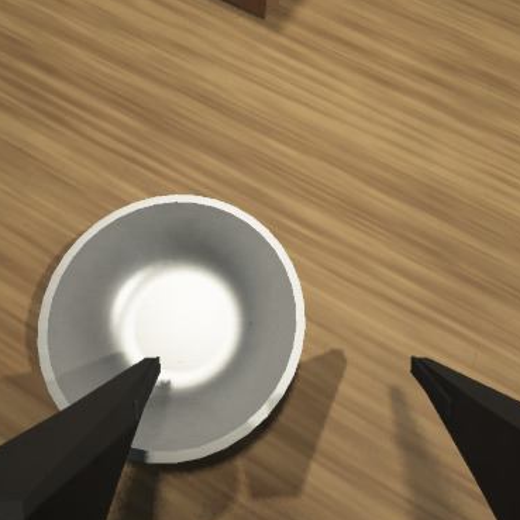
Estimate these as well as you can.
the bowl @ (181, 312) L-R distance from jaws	4 cm left
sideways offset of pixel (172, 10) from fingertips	6 cm left
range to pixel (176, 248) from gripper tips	6 cm
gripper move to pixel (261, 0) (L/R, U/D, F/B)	1 cm left; 15 cm up; 11 cm forward
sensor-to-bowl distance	16 cm
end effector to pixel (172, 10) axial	12 cm
